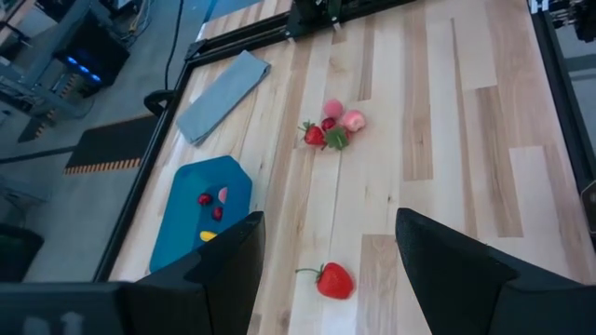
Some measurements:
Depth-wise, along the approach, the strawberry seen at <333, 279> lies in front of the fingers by 198 millimetres.
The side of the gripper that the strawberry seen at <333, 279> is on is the right.
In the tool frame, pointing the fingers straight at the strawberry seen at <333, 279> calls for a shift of 28 millimetres right and 191 millimetres down.
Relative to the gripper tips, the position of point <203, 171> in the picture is higher.
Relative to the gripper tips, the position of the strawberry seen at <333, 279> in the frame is lower.
